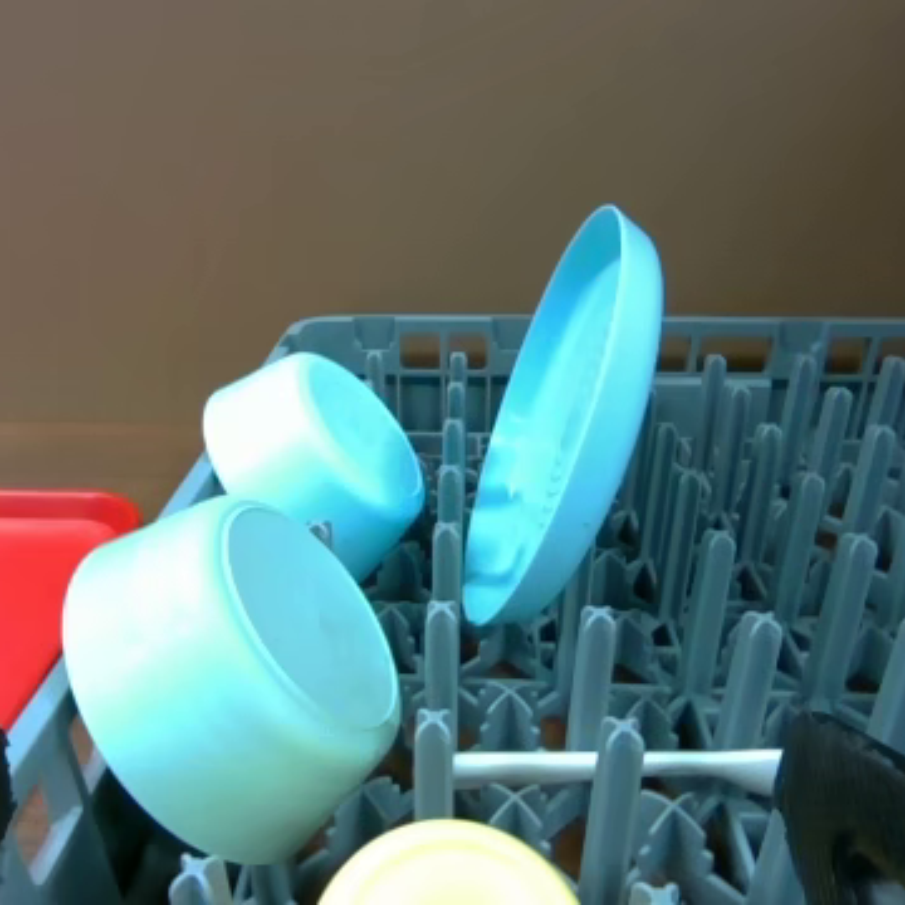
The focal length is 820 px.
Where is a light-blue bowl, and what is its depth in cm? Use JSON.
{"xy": [581, 443], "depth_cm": 26.8}
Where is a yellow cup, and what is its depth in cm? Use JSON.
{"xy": [446, 863], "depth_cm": 18.1}
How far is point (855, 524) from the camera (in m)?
0.42
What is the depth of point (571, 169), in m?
0.54
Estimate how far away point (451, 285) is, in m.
0.58
